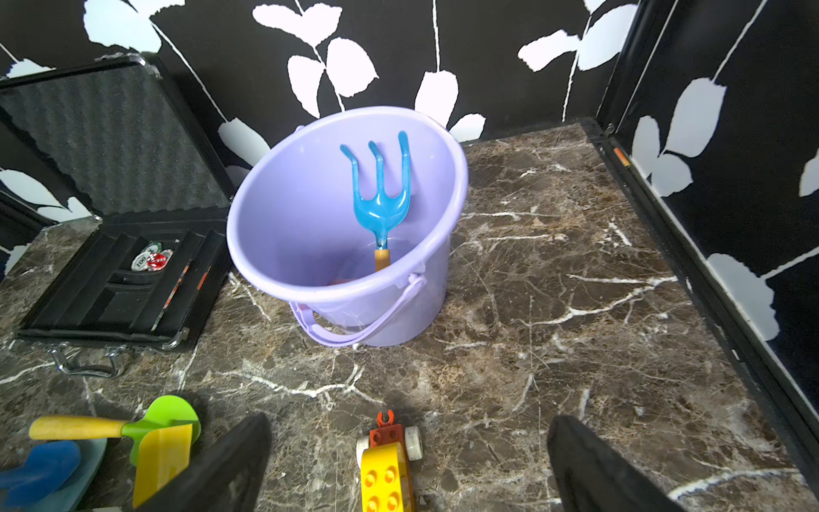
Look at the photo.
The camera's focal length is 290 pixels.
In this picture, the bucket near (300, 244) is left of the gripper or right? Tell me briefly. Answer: I'd say left.
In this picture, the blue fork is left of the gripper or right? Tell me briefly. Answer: I'd say left.
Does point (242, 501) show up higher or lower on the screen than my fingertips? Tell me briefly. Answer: Point (242, 501) is lower in the 2D image.
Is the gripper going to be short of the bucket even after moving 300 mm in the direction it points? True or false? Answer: False.
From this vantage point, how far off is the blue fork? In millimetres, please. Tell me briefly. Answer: Around 326 mm.
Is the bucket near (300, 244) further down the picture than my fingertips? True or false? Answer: False.
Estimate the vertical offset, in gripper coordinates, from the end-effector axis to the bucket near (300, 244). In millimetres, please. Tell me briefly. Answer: It's 43 mm down in the gripper's frame.
